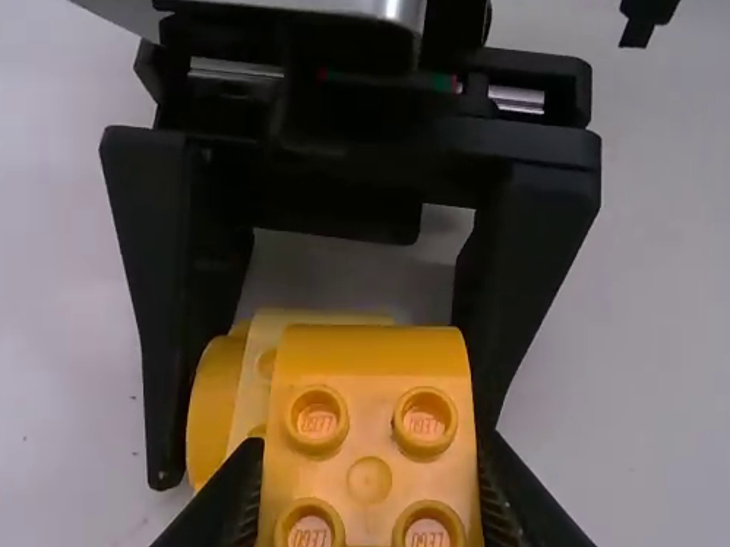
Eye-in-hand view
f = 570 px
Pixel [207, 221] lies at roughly 13 centimeters from the camera.
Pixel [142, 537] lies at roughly 13 centimeters from the camera.
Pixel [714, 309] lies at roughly 18 centimeters from the camera.
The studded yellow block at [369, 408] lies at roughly 9 centimeters from the camera.
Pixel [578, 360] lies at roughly 17 centimeters from the camera.
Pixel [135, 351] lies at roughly 16 centimeters from the camera.
